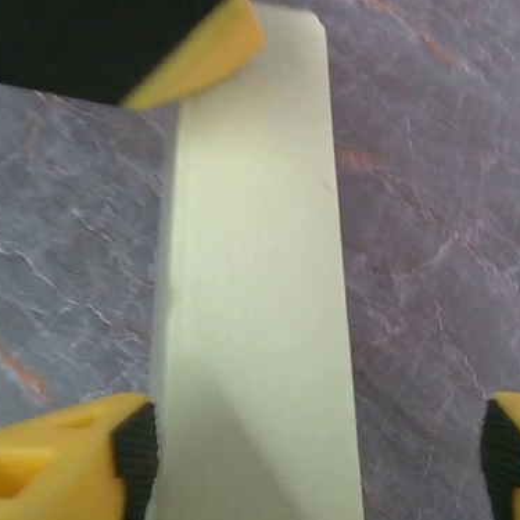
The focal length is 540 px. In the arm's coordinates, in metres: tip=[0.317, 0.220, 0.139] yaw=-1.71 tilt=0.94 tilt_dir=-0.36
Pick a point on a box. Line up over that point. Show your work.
Box: pixel (250, 302)
Spot straight below the gripper: (289, 429)
Error right in the picture ≈ -0.010 m
Error up in the picture ≈ 0.027 m
Picture right, in the arm's axes = (cos(yaw), sin(yaw)) = (cos(-1.71), sin(-1.71)) = (-0.139, -0.990)
Picture up, in the arm's axes = (-sin(yaw), cos(yaw)) = (0.990, -0.139)
Move = error right × picture right + error up × picture up = -0.010 × (-0.139, -0.990) + 0.027 × (0.990, -0.139) = (0.028, 0.006) m
New position = tip + move = (0.317, 0.220) + (0.028, 0.006) = (0.345, 0.226) m
Distance to move = √(0.028² + 0.006²) = 0.029 m
Lined up to begin with (within 0.02 m)? 0.029 ≥ 0.02, so no
